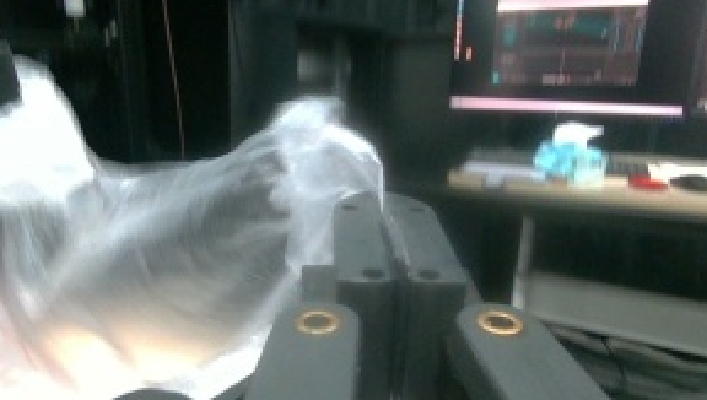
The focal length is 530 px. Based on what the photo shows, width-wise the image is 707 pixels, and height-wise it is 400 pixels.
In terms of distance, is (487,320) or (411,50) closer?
(487,320)

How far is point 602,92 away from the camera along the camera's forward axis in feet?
4.615

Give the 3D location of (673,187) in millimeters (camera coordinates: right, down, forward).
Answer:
(653, -24, 1108)

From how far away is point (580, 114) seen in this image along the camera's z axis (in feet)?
4.785

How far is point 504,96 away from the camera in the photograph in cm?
152.2

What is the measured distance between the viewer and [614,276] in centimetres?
150.9

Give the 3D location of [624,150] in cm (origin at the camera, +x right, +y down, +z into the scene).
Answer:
(74.8, -13.4, 150.1)

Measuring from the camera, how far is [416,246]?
0.090 meters

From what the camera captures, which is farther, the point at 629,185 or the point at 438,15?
the point at 438,15

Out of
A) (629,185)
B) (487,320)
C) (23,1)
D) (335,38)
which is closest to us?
(487,320)

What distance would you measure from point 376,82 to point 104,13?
88.3 cm

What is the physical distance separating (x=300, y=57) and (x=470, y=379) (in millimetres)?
1585

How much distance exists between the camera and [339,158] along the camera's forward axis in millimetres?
162

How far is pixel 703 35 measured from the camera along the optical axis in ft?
4.212

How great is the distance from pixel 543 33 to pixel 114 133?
1.199m

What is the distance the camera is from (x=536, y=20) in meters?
1.452

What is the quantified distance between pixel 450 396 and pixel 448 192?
0.994 meters

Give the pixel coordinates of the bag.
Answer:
[185,234]
